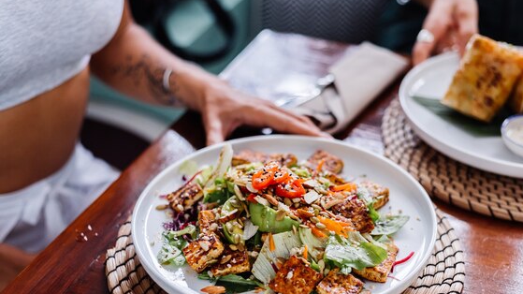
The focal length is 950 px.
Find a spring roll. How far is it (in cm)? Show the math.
Location: (485, 78)
Endpoints: (461, 112), (507, 44)
Size in the image = √((507 - 461)² + (112 - 44)²) = 82 px
Real size ≈ 9.6 cm
Depth = focal length × real size / size in the image = 950 × 9.6 / 82 = 111.2 cm
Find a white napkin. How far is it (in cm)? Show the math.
Location: (353, 86)
Endpoints: (315, 120), (394, 52)
Size in the image = √((394 - 315)² + (120 - 52)²) = 104 px
Real size ≈ 12.9 cm
Depth = focal length × real size / size in the image = 950 × 12.9 / 104 = 117.8 cm
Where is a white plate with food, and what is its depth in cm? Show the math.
Location: (283, 231)
Endpoints: (132, 231), (435, 231)
Size in the image = 435 - 132 = 303 px
Real size ≈ 28.8 cm
Depth = focal length × real size / size in the image = 950 × 28.8 / 303 = 90.3 cm
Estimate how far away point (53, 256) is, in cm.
93.1
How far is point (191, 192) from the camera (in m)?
0.953
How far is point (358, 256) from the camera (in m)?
0.869
